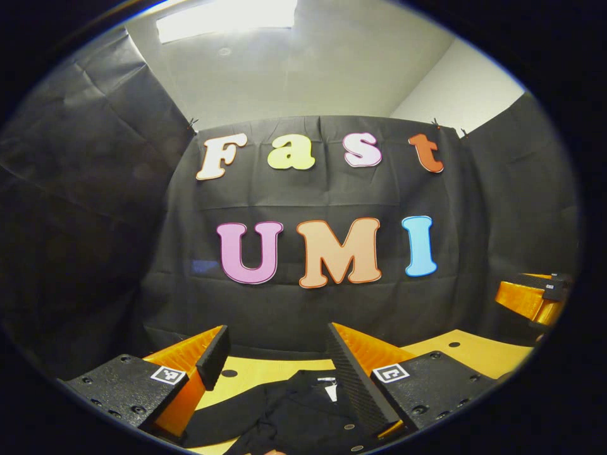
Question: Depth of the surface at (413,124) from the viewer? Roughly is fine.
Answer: Approx. 86cm.

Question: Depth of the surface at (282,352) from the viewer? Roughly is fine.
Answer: Approx. 70cm.

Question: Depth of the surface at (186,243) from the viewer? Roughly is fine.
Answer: Approx. 82cm.

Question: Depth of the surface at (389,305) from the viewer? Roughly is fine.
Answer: Approx. 72cm.

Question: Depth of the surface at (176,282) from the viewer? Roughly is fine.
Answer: Approx. 76cm.

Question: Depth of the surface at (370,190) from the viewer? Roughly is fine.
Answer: Approx. 80cm.

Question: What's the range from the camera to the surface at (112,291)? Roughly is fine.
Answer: Approx. 47cm.

